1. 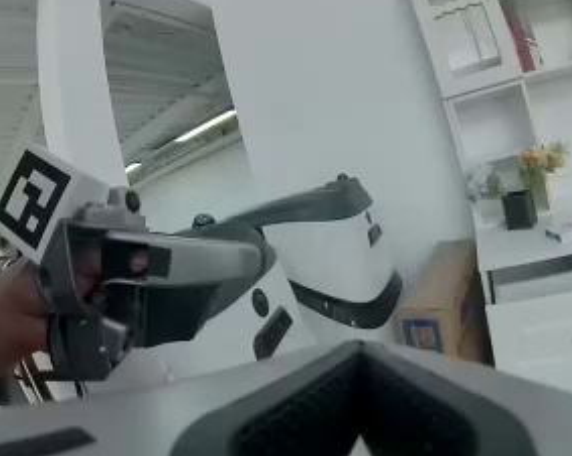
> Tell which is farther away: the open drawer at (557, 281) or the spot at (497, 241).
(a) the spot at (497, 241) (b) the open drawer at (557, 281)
a
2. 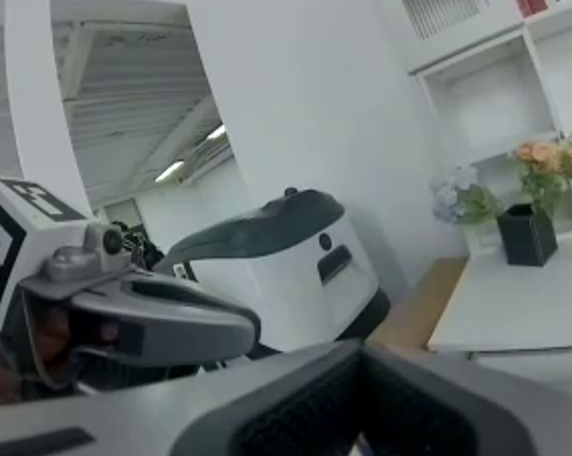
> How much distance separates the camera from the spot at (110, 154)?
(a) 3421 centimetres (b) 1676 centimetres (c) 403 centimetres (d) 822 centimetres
c
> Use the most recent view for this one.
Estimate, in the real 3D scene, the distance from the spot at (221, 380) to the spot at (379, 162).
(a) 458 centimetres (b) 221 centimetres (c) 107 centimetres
c
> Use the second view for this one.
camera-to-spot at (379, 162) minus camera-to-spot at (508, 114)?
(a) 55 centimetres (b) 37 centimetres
b
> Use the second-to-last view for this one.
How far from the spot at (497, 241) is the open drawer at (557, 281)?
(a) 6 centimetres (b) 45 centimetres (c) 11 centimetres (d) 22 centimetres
d
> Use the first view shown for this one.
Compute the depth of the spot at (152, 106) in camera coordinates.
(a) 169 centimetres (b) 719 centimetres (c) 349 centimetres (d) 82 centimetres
c
